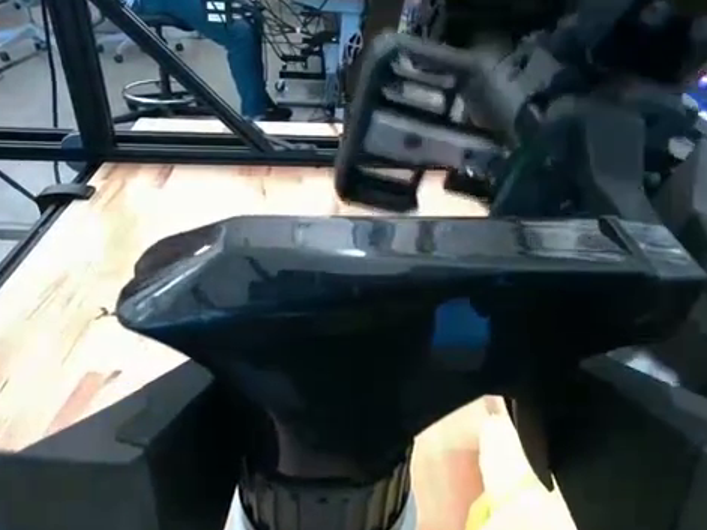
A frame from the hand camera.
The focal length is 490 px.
> how far between pixel x=569, y=54 and pixel x=81, y=260
I need it in cm.
47.0cm
> Which one is farther, camera-wise: pixel x=186, y=296 or pixel x=569, y=54?
pixel x=569, y=54
> What distance is pixel x=704, y=189 from the camera at (cm)?
13.9cm
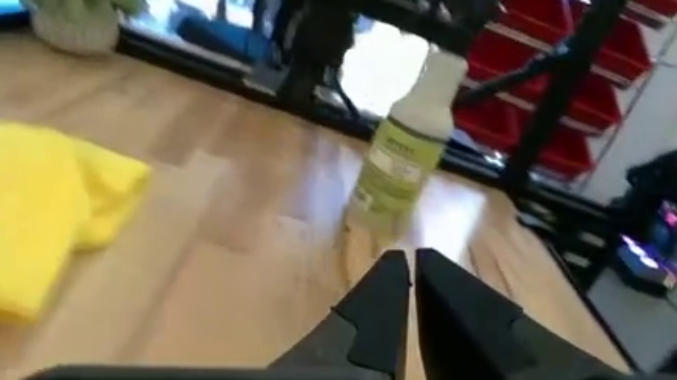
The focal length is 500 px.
> how far between pixel x=128, y=357 and pixel x=22, y=8
I need it in cm.
55.8cm
> Which one is farther, camera-wise: pixel x=110, y=10 or pixel x=508, y=219?
pixel x=508, y=219
> What distance is pixel x=200, y=100 from the camera at (cm)?
67.0cm
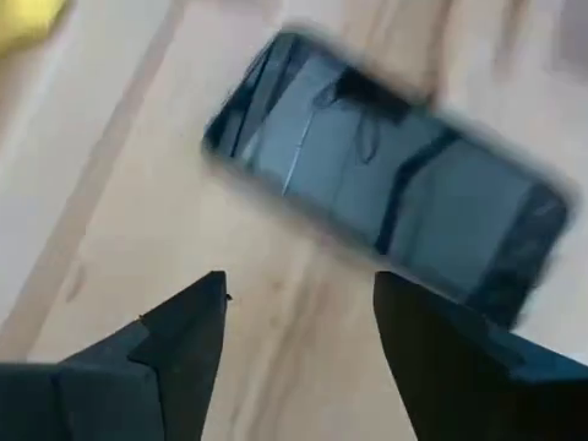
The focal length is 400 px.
> how far between pixel x=409, y=124 and pixel x=324, y=41
I need it in cm.
6.0cm
> Which one is farther, camera-wise: pixel x=485, y=105 or pixel x=422, y=283?
pixel x=485, y=105
> What distance is pixel x=504, y=191 from the camera at (cm)?
17.6cm
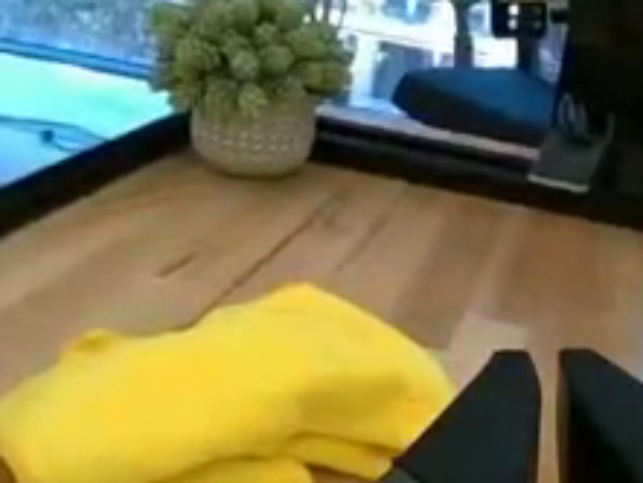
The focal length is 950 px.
> how far between pixel x=21, y=155 and pixel x=504, y=449
I need it in cm.
323.8cm
> Which one is farther, camera-wise: pixel x=21, y=155 or pixel x=621, y=103?
pixel x=21, y=155
> What distance is pixel x=126, y=112 from the camera at (cm)?
361.4cm
